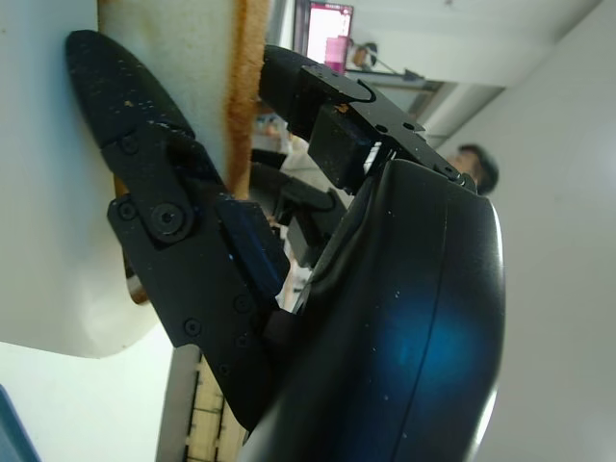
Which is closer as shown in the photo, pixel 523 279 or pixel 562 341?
pixel 562 341

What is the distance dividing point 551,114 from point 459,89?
1.01 metres

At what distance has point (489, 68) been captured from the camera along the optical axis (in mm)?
2733

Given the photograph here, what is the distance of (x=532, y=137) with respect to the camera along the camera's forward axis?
8.366ft

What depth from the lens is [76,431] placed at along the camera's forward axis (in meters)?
0.30

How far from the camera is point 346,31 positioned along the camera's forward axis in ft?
4.64

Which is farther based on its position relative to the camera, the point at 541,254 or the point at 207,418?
the point at 207,418

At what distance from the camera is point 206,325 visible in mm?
72

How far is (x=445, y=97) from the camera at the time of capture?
3.33 metres

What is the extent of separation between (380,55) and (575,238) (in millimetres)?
2257

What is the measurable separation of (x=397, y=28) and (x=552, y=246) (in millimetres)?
2225

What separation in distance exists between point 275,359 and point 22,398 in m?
0.30

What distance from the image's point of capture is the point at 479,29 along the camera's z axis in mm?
2415

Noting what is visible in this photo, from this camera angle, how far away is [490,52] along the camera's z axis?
101.69 inches

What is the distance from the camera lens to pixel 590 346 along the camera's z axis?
72.09 inches

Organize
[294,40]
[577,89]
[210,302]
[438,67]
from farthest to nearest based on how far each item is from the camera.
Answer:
[438,67] > [577,89] > [294,40] > [210,302]

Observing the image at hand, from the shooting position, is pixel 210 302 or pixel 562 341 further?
pixel 562 341

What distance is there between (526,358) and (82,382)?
293.7 cm

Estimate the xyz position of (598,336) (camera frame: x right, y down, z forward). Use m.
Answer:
(1.943, 0.712, 1.797)

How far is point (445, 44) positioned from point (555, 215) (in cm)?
173.8

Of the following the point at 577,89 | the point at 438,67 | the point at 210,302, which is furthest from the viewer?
the point at 438,67

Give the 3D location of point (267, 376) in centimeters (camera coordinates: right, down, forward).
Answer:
(-0.7, 3.6, 7.0)

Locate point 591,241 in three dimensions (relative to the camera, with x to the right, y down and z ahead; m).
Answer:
(2.015, 0.103, 1.932)
